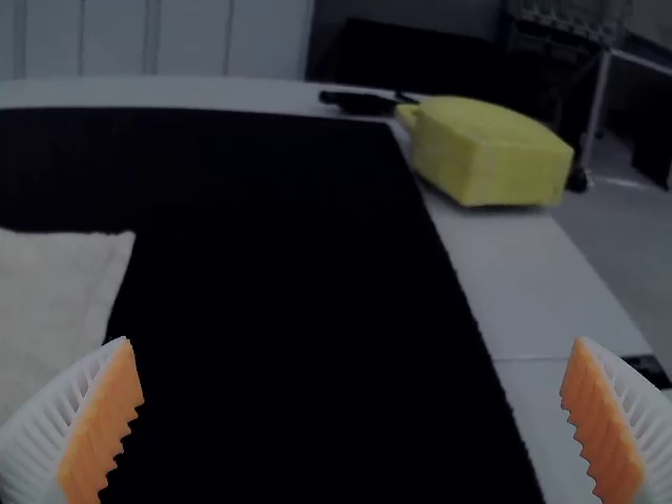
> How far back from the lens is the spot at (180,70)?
3437 millimetres
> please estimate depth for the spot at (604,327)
510 millimetres
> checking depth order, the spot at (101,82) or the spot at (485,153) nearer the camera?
The spot at (485,153)
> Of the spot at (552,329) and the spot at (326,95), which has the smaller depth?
The spot at (552,329)
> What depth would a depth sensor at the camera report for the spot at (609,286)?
2092 millimetres
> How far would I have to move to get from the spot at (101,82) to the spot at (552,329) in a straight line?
906 millimetres
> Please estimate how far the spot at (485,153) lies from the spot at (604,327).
232 millimetres
